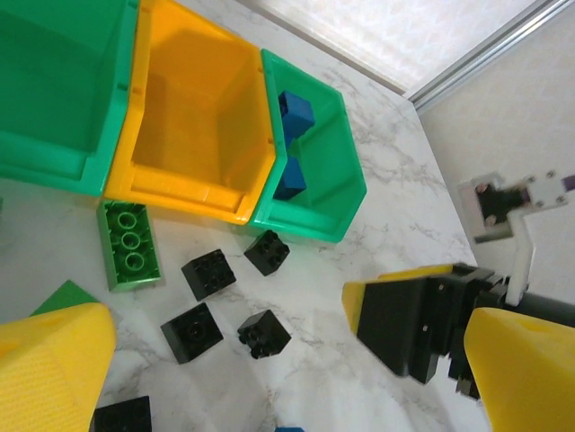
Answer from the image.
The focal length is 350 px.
With the origin at the blue lego at (292, 184) and x increasing to the right in the image, is the green lego at (130, 260)'s x coordinate negative or positive?
1) negative 2) positive

1

Someone meant to say 'the right one' of the green lego at (130, 260) and the blue lego at (292, 184), as the camera sees them, but said 'the left one' by mistake. Which did they intend, the blue lego at (292, 184) or the green lego at (130, 260)?
1) the blue lego 2) the green lego

1

Which half of the picture would contain the orange-yellow bin at (196, 152), left or right, after a flip that keeps the top and bottom edges where they are?
1) right 2) left

1

